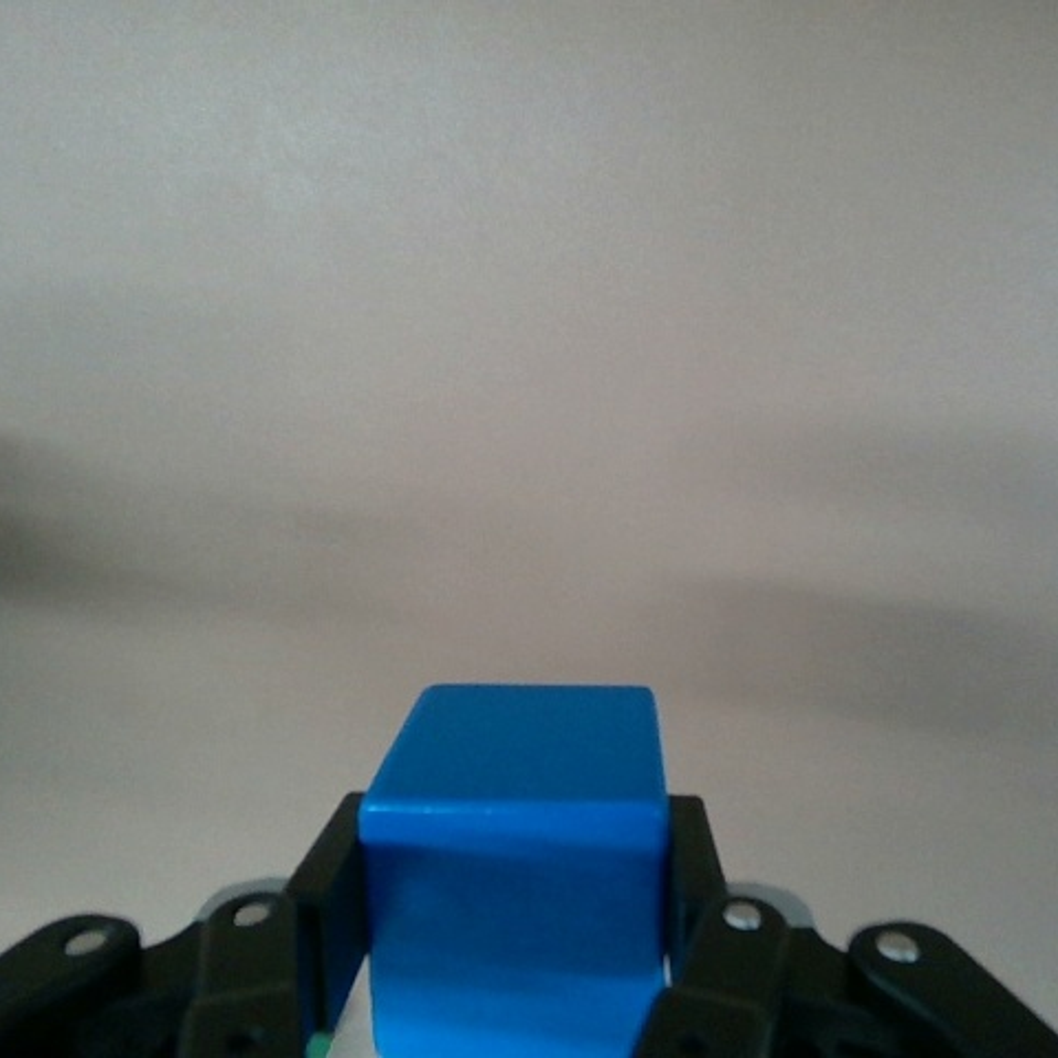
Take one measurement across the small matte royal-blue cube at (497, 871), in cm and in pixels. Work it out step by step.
Actual size ~ 4.8 cm
Endpoints: (366, 871), (664, 871)
Size in the image = 664 - 366 = 298 px
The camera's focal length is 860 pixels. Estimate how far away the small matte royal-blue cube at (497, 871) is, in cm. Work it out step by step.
Distance from the camera = focal length * actual size / size in the image = 860 * 4.8 / 298 = 13.9 cm
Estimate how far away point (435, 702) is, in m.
0.170
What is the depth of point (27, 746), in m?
0.459
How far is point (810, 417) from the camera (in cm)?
36.4
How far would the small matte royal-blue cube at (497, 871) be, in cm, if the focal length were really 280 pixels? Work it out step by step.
Distance from the camera = focal length * actual size / size in the image = 280 * 4.8 / 298 = 4.5 cm
